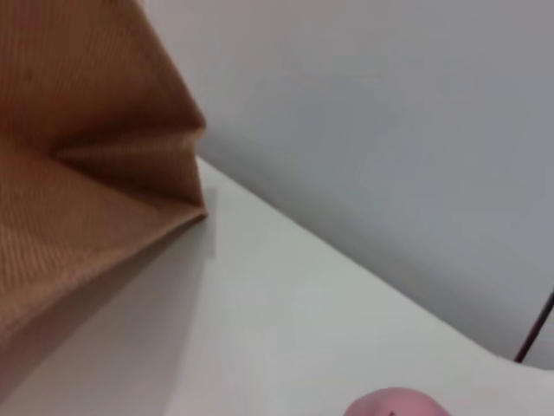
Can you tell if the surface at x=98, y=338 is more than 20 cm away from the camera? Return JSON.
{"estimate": true}
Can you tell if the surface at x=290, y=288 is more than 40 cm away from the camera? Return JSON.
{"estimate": false}
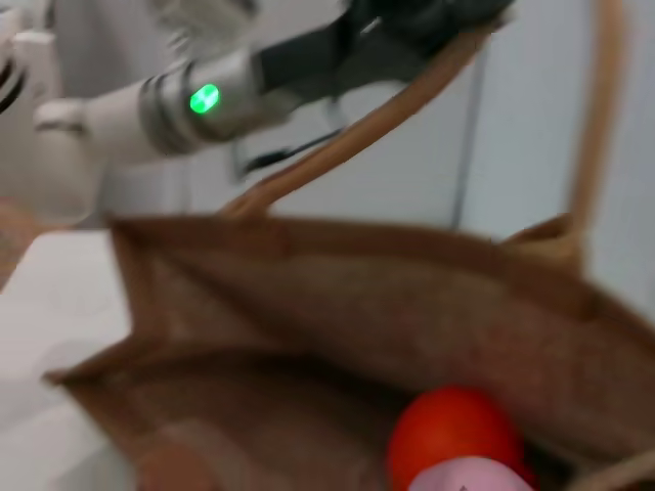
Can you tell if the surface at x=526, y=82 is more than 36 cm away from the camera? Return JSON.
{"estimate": true}
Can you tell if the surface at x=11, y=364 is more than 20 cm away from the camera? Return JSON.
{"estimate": true}
